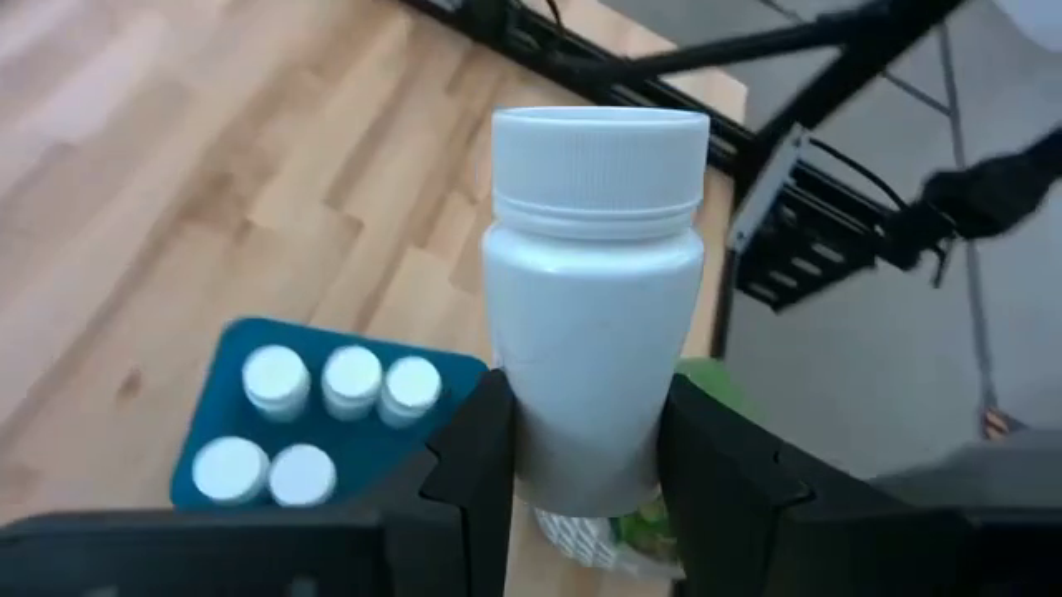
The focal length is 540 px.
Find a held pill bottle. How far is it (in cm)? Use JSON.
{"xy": [596, 315], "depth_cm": 8.0}
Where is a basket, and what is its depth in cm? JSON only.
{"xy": [224, 373], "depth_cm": 35.8}
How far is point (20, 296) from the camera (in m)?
0.375
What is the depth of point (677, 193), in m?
0.077
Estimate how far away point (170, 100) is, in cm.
46.6
